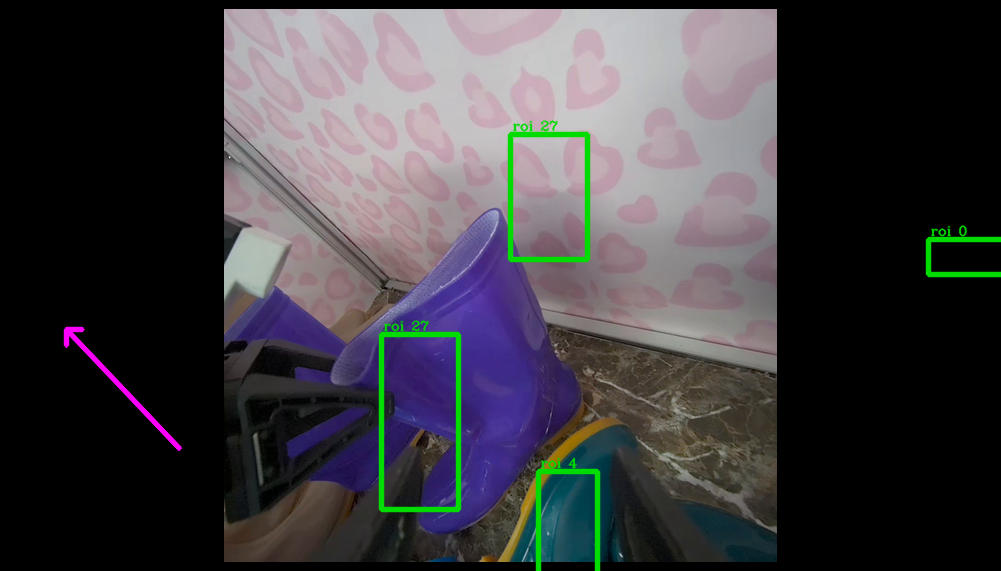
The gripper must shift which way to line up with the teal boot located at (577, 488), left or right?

Right.

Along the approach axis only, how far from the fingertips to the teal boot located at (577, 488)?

Roughly 112 mm.

